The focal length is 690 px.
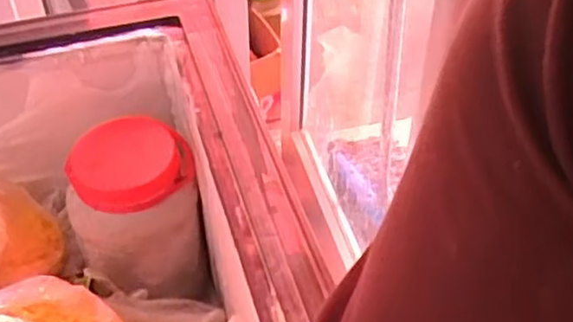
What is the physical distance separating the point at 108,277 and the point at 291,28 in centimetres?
120.9

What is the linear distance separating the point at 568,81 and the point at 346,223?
118.8 cm

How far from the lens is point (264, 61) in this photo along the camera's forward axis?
6.406ft

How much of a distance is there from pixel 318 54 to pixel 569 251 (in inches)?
61.55

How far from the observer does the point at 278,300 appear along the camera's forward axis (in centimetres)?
61.1

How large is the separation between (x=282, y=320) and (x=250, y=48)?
5.359 ft

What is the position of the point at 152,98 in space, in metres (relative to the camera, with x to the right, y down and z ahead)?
(-0.196, -0.092, 0.998)

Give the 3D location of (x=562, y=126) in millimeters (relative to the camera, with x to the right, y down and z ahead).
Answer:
(75, -9, 194)

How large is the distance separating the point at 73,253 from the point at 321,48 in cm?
92.7

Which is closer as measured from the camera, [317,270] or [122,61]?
[317,270]

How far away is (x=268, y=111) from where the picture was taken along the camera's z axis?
2.026m

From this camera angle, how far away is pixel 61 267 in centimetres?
98.5

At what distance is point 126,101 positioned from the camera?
99.0 centimetres

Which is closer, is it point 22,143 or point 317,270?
point 317,270

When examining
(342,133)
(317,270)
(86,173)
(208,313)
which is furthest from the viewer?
(342,133)

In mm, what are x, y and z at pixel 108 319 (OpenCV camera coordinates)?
(-234, 209, 889)

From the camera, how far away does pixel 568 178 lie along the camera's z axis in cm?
19.6

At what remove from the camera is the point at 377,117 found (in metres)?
2.027

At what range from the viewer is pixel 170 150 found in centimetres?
90.6

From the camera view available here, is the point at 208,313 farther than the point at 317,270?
Yes

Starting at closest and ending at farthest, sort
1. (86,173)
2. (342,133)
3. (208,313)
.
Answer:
(86,173) → (208,313) → (342,133)

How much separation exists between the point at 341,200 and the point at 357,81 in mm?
589

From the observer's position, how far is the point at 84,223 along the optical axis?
2.870ft
